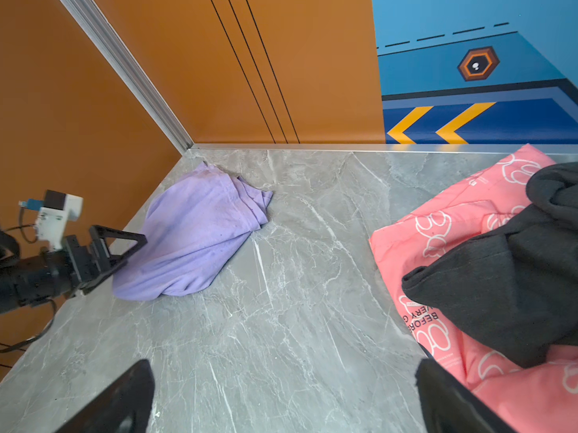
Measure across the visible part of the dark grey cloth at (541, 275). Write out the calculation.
True span: about 14.6 cm
Endpoints: (534, 175), (547, 349)
Span in the image = sqrt((547 - 534)^2 + (349 - 175)^2) = 174 px
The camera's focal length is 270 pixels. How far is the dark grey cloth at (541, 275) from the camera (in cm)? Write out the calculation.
Depth = focal length * true span / span in the image = 270 * 14.6 / 174 = 22.7 cm
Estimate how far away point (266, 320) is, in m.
0.387
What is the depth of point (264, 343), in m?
0.369
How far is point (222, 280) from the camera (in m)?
0.462
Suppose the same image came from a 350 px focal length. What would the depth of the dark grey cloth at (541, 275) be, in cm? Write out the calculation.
Depth = focal length * true span / span in the image = 350 * 14.6 / 174 = 29.4 cm
